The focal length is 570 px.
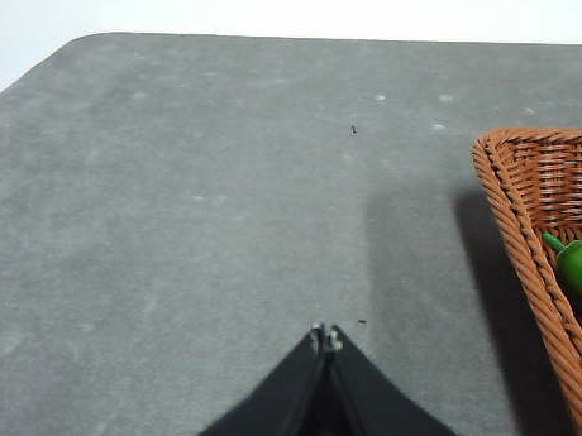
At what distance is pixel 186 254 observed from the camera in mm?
353

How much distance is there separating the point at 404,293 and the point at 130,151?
10.29 inches

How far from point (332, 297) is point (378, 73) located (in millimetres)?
374

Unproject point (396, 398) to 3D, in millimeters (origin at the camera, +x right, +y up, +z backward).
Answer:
(17, -30, -94)

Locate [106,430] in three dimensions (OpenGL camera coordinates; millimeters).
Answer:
(-78, -91, -249)

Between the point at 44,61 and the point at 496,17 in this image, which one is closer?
the point at 44,61

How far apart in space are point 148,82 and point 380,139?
257 mm

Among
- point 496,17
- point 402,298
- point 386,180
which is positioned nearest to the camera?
point 402,298

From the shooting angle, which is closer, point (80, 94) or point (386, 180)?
point (386, 180)

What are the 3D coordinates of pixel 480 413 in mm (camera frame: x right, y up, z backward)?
(84, -88, -251)

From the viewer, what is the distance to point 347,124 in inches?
20.23

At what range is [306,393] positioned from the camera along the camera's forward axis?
0.10 metres

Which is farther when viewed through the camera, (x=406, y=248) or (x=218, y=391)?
(x=406, y=248)

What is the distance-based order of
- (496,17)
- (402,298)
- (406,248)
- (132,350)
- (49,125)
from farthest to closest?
(496,17)
(49,125)
(406,248)
(402,298)
(132,350)

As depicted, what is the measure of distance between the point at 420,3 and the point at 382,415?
0.70 m

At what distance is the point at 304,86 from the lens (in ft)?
1.95

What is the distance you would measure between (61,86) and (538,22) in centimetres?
56.2

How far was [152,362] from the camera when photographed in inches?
11.04

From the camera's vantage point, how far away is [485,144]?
339 millimetres

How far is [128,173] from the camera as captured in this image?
43.8 cm

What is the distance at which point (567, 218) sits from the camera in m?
0.36

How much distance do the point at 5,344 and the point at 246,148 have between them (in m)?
0.24

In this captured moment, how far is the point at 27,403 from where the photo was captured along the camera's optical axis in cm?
26.2
